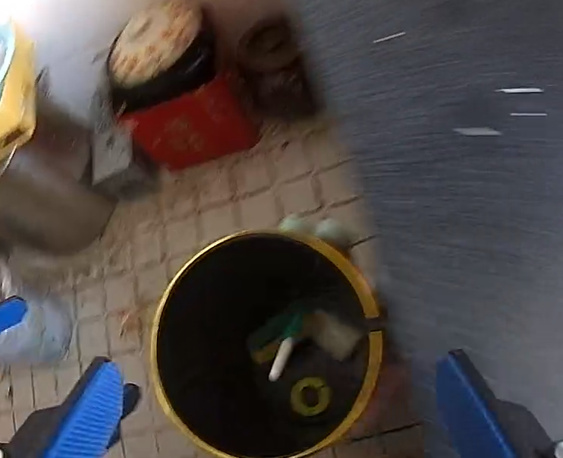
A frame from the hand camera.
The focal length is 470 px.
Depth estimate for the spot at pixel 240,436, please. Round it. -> 52 cm.
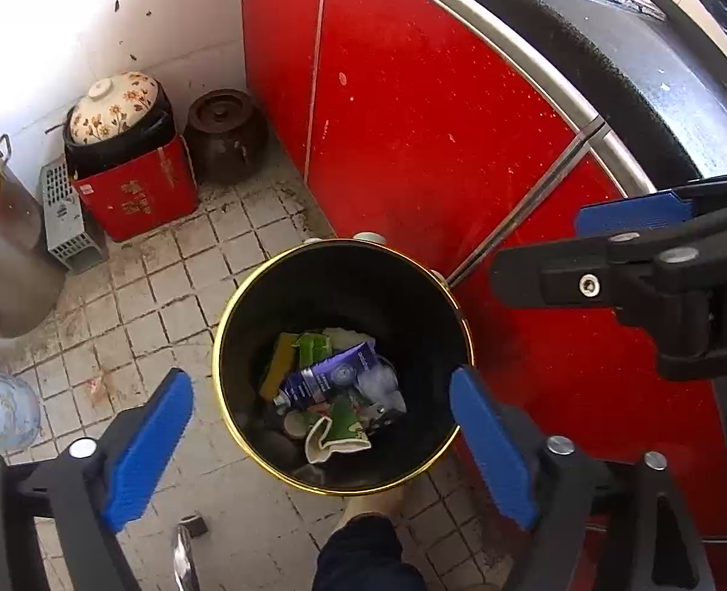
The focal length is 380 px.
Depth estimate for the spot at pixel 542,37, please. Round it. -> 17 cm.
